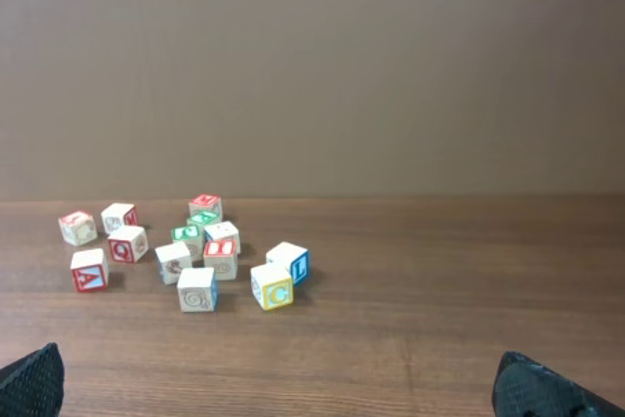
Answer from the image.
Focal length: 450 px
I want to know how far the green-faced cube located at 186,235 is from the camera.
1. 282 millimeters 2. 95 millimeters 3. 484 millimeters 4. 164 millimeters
3
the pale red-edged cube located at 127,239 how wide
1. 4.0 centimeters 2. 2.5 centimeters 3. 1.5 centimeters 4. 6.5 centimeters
1
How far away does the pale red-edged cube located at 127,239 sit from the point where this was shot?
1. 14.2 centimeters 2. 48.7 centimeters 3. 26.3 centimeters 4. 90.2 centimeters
2
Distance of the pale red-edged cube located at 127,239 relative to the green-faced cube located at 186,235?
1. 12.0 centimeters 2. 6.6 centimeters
2
